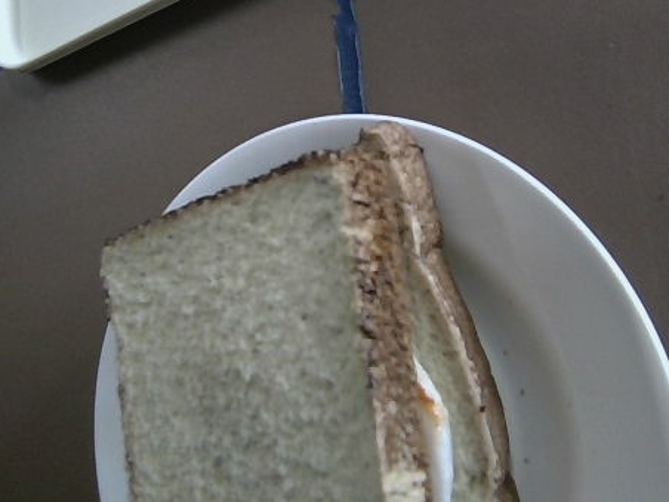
Input: Give me the depth of the spot at pixel (x=557, y=234).
1: 18 cm
2: 9 cm
3: 34 cm
Output: 1
Input: the camera and the spot at pixel (x=379, y=416) more than 9 cm apart?
1: Yes
2: No
Output: 1
Input: quick q: the spot at pixel (x=548, y=125) farther from cam than the spot at pixel (x=579, y=443)?
1: Yes
2: No
Output: 1
Input: Measure the straight-line distance from the spot at pixel (x=446, y=188) to the spot at pixel (x=579, y=443).
1: 2 cm
2: 5 cm
3: 3 cm
4: 8 cm
Output: 4
Input: does the spot at pixel (x=521, y=19) sit further than 50 cm away from the lens
1: No
2: Yes
Output: 1
